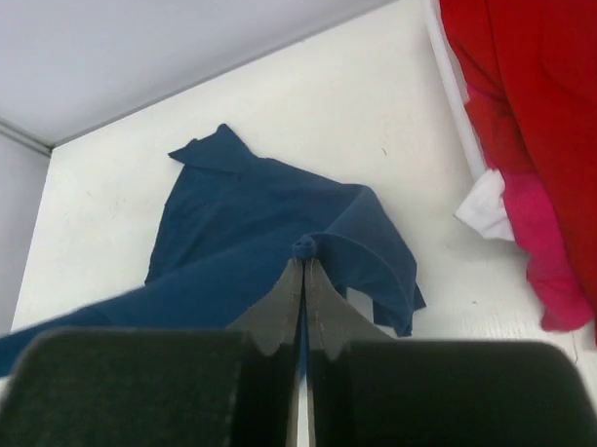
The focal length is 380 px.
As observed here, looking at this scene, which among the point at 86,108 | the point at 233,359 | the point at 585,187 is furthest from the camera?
the point at 86,108

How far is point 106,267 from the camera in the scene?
0.728 metres

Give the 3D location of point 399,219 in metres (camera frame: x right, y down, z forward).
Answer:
(0.136, -0.005, 0.510)

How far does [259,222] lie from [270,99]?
247 mm

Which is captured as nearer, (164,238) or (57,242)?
(164,238)

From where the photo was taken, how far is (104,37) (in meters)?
0.723

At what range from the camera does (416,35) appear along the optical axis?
0.614 metres

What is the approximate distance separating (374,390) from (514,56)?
0.501 meters

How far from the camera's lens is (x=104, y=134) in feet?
2.941

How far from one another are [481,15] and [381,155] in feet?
0.685

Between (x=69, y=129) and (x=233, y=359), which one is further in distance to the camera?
(x=69, y=129)

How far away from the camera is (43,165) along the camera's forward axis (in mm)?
1000

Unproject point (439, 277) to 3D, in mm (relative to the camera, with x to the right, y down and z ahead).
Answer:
(173, 66, 462)

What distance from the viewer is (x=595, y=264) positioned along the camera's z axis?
1.064 feet

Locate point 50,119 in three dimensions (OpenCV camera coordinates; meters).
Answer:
(-0.597, -0.251, 0.918)

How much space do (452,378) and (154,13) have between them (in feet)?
2.659

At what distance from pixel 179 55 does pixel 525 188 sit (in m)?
0.694

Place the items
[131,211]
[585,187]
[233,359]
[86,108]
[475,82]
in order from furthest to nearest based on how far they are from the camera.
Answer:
[86,108] > [131,211] > [475,82] > [585,187] > [233,359]

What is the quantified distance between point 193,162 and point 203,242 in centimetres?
16.9

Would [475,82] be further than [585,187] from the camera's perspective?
Yes

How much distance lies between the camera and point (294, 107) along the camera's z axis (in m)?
0.667

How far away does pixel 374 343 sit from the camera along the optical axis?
0.033 m

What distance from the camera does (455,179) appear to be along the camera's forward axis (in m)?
0.498
